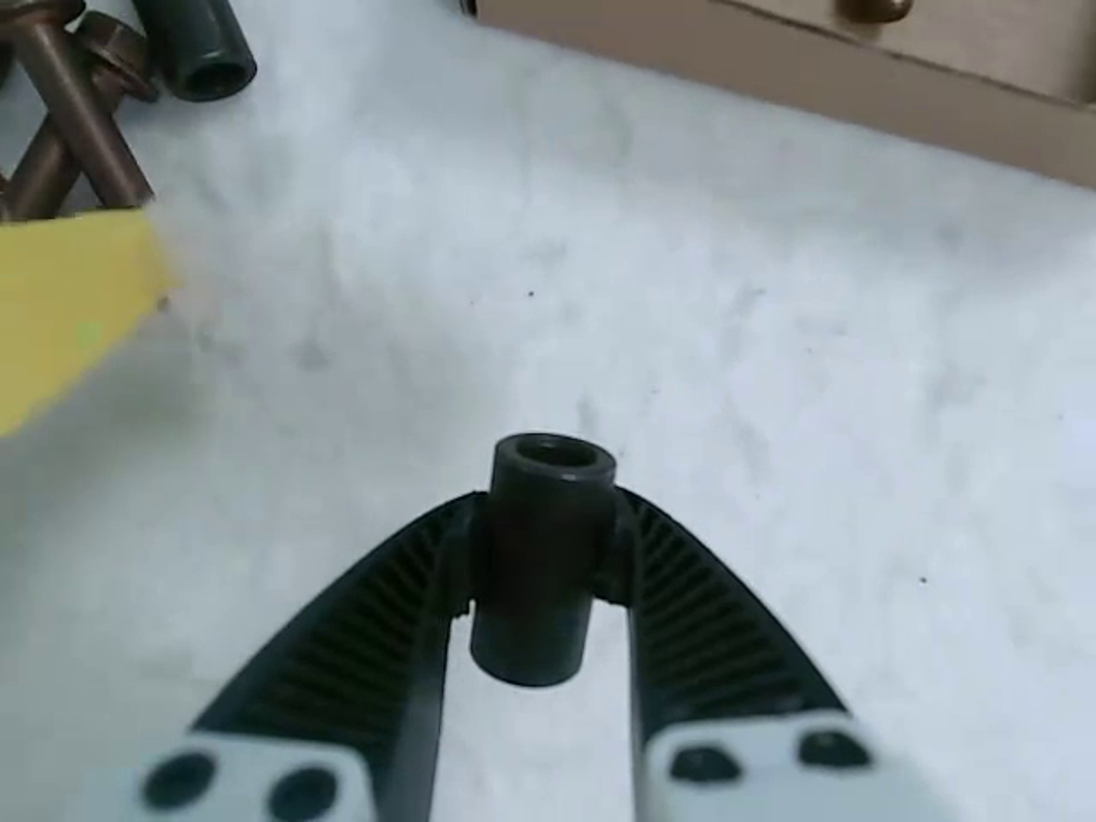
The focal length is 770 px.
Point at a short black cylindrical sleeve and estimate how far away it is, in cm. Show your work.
Location: (540, 584)
Edge pixels: (515, 682), (564, 437)
Size in pixels = √((564 - 515)² + (682 - 437)²) = 250 px
Real size ≈ 4.0 cm
Depth = focal length × real size / size in pixels = 770 × 4.0 / 250 = 12.3 cm
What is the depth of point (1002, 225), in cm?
17.5
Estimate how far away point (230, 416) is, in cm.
17.0
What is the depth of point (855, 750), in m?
0.077
